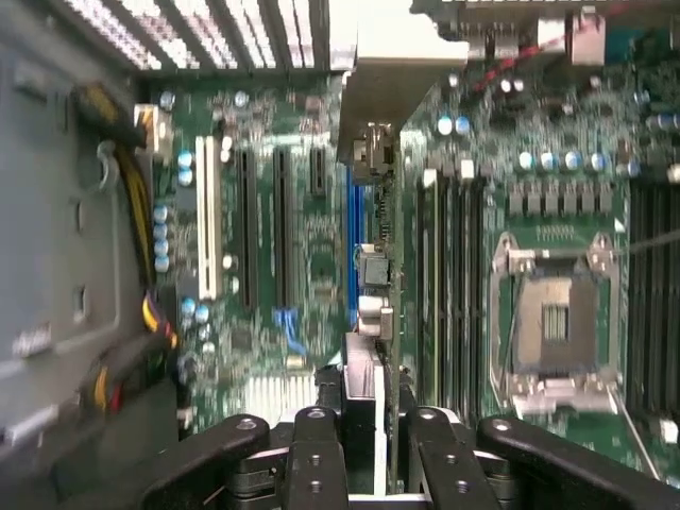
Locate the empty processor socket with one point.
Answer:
(551,318)

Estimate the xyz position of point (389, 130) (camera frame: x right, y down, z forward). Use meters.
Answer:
(0.015, -0.038, 0.120)

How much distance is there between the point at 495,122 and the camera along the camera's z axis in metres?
0.237

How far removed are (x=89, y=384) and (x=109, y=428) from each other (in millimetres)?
26

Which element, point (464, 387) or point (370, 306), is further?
point (464, 387)

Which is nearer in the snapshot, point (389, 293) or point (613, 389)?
point (389, 293)

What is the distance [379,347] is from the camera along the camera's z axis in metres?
0.139

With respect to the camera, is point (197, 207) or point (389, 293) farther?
point (197, 207)

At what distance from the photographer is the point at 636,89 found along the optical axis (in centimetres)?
23.8

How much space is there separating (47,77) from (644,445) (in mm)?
357

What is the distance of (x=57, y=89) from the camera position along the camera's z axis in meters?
0.167

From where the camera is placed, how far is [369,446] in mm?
115

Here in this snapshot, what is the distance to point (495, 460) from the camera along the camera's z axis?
0.319 ft

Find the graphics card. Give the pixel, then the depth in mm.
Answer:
[372, 318], 131 mm

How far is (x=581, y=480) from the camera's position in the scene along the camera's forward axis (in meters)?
0.083

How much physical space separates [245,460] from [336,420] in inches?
1.01

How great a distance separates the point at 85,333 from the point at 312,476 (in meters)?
0.151

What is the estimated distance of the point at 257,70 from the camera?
0.750 ft

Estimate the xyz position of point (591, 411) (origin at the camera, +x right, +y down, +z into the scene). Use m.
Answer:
(0.148, 0.089, 0.243)

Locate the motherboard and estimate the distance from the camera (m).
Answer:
[256, 350], 0.241 m
